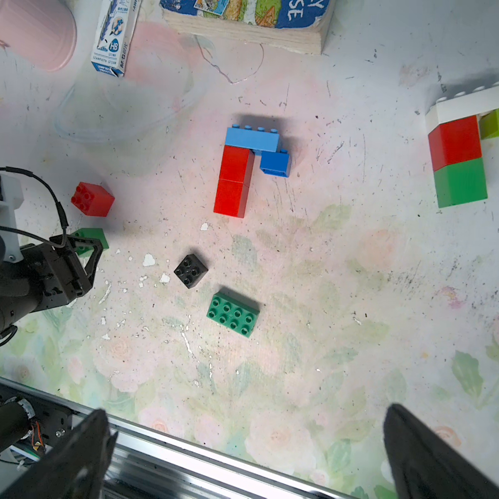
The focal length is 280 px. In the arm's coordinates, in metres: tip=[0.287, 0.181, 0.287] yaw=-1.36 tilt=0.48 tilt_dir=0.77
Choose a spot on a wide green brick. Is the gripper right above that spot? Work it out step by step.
Wide green brick: pixel (462, 177)
Spot straight below the gripper: (299, 286)
Gap right in the image: about 0.161 m
Gap up in the image: about 0.116 m
Image right, in the arm's axes = (cos(yaw), sin(yaw)) = (cos(-1.36), sin(-1.36)) = (0.209, -0.978)
Image up, in the arm's axes = (-sin(yaw), cos(yaw)) = (0.978, 0.209)
Move = gap right * image right + gap up * image up = 0.161 * (0.209, -0.978) + 0.116 * (0.978, 0.209) = (0.147, -0.133) m
New position = tip + move = (0.287, 0.181) + (0.147, -0.133) = (0.434, 0.048) m
Distance to move = sqrt(0.147^2 + (-0.133)^2) = 0.198 m
Lined up (within 0.02 m)? 0.198 >= 0.02, so no
